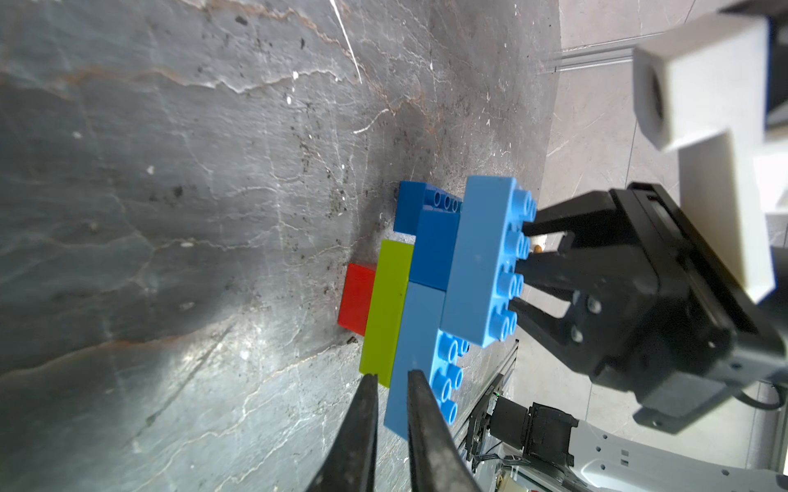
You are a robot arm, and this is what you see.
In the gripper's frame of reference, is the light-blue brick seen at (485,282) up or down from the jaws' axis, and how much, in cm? Up: 2.4 cm
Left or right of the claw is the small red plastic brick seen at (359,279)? Left
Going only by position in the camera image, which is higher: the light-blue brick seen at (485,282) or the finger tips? The light-blue brick seen at (485,282)
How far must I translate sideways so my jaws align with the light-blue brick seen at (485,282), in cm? Right: 3.6 cm
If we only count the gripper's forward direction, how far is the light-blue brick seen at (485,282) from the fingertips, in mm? 26 mm
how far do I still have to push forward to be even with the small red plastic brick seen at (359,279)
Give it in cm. 5.6 cm
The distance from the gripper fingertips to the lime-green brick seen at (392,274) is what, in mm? 46 mm
